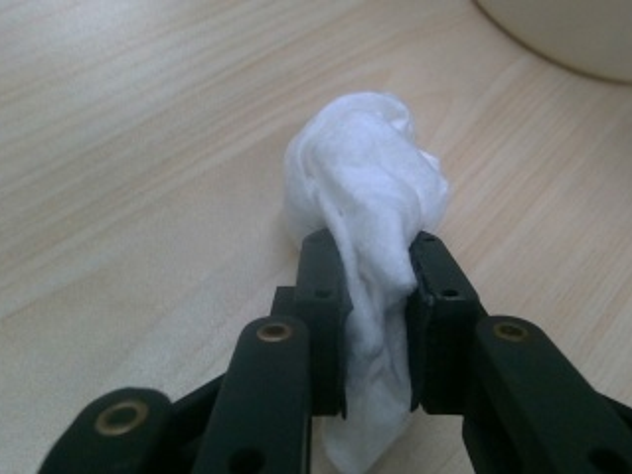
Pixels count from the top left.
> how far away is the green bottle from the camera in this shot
Not found.
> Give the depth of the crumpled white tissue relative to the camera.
Approx. 0.09 m.
